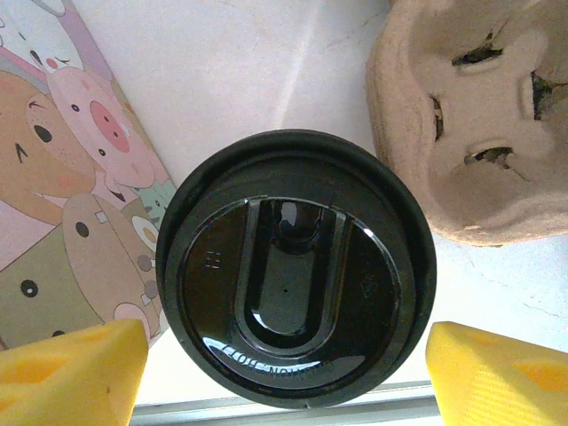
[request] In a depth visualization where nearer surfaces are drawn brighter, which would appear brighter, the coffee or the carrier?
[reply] The coffee.
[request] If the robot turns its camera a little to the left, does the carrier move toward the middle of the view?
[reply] No.
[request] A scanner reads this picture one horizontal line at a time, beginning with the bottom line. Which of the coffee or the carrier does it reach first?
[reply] The coffee.
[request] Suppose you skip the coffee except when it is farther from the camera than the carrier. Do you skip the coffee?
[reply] Yes.
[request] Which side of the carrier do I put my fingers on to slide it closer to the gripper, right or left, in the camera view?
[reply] Right.
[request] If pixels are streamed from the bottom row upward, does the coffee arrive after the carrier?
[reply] No.
